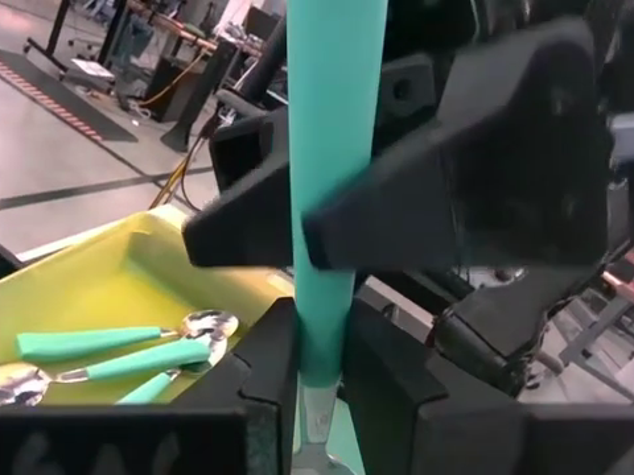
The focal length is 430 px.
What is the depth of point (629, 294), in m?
2.650
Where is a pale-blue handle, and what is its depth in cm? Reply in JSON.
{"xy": [145, 389], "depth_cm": 29.1}
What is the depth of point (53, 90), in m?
3.273
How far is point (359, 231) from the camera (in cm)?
8.1
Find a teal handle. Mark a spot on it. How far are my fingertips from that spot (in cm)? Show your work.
Where the fingertips would meet: at (319, 317), depth: about 11.0 cm
Teal handle: at (42, 347), depth: about 27.6 cm
Forward = object depth - fingertip depth = 27.6 - 11.0 = 16.6 cm
Right of the fingertips: about -16.4 cm
Down from the fingertips: about 4.9 cm
Distance = sqrt(forward^2 + right^2 + down^2) = sqrt(16.6^2 + (-16.4)^2 + 4.9^2) = 23.8 cm
